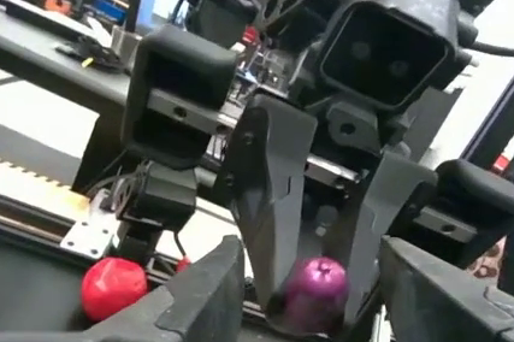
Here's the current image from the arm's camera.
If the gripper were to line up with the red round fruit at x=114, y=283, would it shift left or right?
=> left
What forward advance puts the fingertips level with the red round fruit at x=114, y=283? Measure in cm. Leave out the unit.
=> 25.6
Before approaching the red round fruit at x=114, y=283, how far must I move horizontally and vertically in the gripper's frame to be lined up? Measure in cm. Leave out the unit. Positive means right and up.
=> [-18.5, -18.5]
